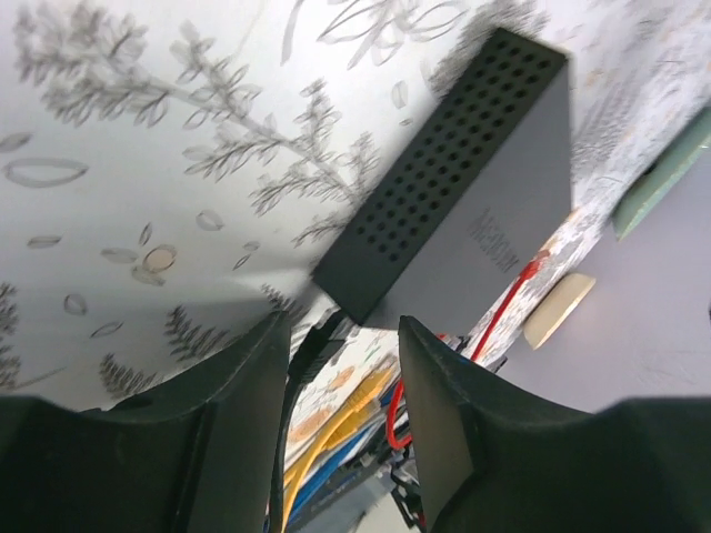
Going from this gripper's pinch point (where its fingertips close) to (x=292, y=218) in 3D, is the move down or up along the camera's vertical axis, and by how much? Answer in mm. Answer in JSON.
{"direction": "up", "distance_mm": 33}

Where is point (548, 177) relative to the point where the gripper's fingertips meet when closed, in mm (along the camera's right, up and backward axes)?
(82, 55, -23)

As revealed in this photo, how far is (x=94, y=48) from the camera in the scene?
6.5 cm

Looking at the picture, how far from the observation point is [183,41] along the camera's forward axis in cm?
7.3

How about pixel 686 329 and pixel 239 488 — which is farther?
pixel 686 329

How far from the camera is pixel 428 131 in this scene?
133 millimetres

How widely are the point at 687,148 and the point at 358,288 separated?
1.997 ft

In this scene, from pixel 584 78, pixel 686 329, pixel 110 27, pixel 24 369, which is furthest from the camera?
pixel 686 329

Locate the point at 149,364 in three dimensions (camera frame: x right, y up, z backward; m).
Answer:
(-0.055, -0.026, -0.120)

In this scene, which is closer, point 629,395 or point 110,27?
point 110,27

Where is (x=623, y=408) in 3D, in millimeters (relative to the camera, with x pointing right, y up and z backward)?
(22, -11, -34)

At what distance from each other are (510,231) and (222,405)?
14.9 centimetres

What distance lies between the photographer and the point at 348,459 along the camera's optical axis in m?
0.40

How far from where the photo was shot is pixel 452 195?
0.13 metres

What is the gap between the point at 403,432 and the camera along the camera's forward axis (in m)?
0.48

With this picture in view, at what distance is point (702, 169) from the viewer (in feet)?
2.10

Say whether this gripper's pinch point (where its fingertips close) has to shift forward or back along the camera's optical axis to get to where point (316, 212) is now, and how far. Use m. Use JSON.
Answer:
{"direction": "back", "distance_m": 0.021}

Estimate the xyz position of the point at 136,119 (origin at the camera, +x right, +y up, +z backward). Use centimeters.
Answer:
(-3.7, 2.6, -7.6)

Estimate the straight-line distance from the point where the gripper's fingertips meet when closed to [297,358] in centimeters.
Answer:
2.4

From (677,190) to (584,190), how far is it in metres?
0.42

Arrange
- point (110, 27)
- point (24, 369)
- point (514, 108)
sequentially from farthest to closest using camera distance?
1. point (514, 108)
2. point (24, 369)
3. point (110, 27)

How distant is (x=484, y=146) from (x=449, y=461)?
3.52 inches

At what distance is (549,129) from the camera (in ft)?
0.46

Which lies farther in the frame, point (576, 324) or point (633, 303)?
point (576, 324)

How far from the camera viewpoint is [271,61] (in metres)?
0.09

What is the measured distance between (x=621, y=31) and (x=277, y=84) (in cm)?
19.5

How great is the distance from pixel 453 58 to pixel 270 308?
0.313 feet
